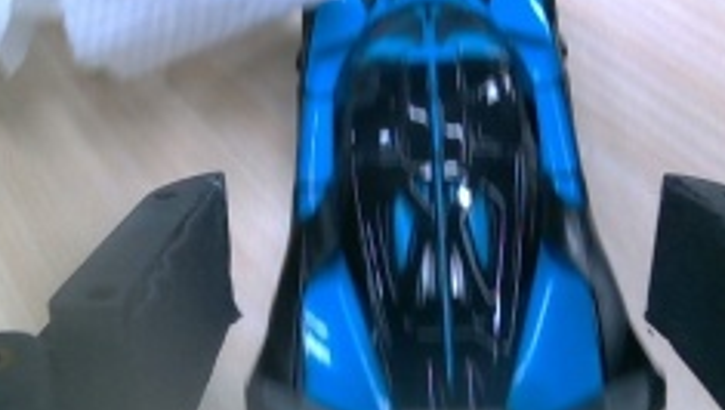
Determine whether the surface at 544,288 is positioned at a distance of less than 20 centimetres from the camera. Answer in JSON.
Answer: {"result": true}
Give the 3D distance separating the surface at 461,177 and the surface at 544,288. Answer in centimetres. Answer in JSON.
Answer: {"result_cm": 2.7}
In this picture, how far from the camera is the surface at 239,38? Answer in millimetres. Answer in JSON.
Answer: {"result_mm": 206}
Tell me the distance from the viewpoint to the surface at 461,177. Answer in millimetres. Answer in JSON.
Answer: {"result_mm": 132}
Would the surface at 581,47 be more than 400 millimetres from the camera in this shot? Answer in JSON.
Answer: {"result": false}
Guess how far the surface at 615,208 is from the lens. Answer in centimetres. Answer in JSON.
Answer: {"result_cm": 16.1}
